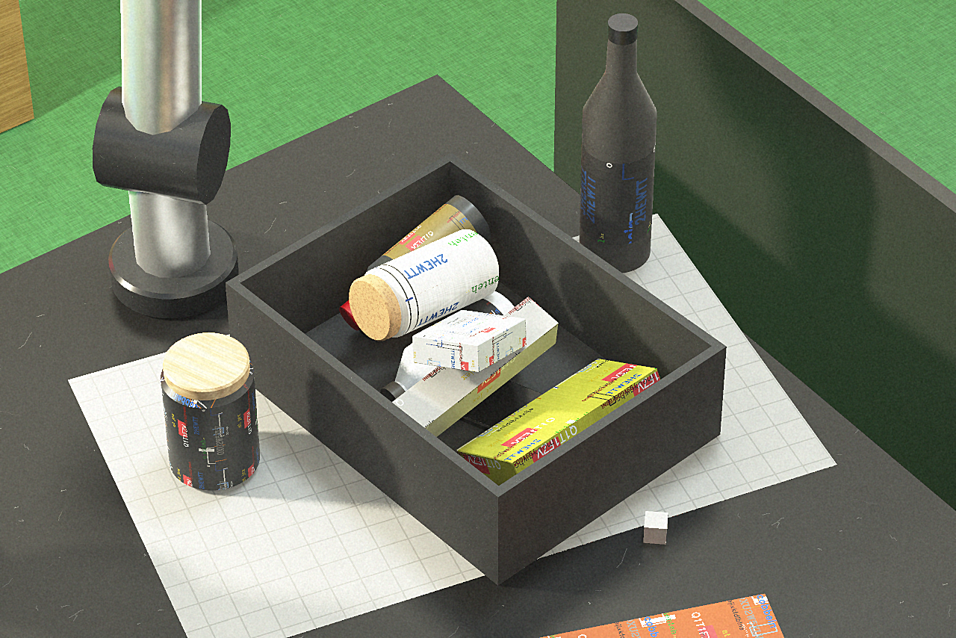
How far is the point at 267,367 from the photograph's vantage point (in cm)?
299.6

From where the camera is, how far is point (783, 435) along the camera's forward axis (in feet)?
9.803

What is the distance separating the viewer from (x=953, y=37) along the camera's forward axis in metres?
4.519

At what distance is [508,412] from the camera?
118.05 inches

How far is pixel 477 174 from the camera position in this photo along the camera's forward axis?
310.1cm

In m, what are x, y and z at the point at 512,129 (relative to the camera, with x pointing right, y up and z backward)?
(0.050, 0.275, -4.361)

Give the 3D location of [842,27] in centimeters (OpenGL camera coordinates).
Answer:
(55.0, 44.0, -453.9)

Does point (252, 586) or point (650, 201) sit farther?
point (650, 201)

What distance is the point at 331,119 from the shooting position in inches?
172.47

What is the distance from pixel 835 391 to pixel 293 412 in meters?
0.679

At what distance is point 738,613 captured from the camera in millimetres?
2783

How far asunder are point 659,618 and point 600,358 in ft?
1.234

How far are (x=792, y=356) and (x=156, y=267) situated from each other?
750mm

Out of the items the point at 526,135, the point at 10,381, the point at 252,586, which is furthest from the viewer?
the point at 526,135

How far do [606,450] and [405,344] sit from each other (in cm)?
32.0

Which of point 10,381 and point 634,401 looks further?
point 10,381

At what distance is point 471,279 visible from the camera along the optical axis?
2.961m
